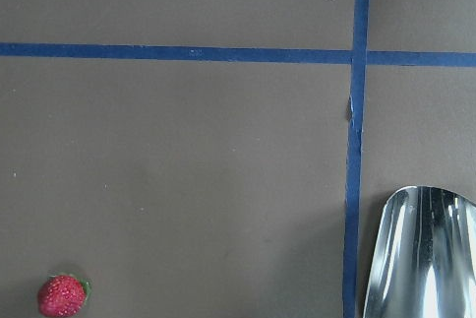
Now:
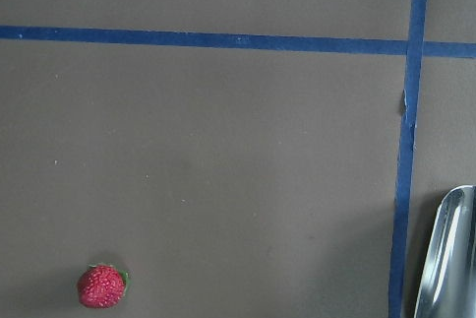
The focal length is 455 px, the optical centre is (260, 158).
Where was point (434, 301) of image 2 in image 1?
[383, 298]
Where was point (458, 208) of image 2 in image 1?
[403, 207]
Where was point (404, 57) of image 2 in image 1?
[349, 66]
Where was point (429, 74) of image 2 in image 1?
[373, 81]
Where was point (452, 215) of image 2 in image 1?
[398, 214]
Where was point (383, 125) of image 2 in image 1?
[331, 131]
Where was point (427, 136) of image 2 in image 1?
[373, 140]
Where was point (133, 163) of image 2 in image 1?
[91, 174]
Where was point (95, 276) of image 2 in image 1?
[55, 285]
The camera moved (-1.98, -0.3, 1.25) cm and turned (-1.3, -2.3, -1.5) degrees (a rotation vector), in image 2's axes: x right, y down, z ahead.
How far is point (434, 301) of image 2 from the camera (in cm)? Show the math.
Match in image 1: (383, 298)
Lens distortion: small
With the camera's turn undone = (383, 298) rotated by (1.3, 2.3, 1.5) degrees = (398, 292)
Parallax in x = 398 - 434 = -36 px
Pixels from centre = 398 - 260 = 138 px
Depth = (focal length × move right - pixels from centre × move ahead) / parallax = (455 × (-1.98) - 138 × 1.25) / (-36) = (-900.9 - 172.5) / (-36) = -1073.4 / (-36) = 29.8 cm
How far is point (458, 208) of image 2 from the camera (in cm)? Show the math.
Match in image 1: (403, 207)
Lens distortion: small
With the camera's turn undone = (403, 207) rotated by (1.3, 2.3, 1.5) degrees = (422, 201)
Parallax in x = 422 - 458 = -36 px
Pixels from centre = 422 - 260 = 162 px
Depth = (focal length × move right - pixels from centre × move ahead) / parallax = (455 × (-1.98) - 162 × 1.25) / (-36) = (-900.9 - 202.5) / (-36) = -1103.4 / (-36) = 30.7 cm
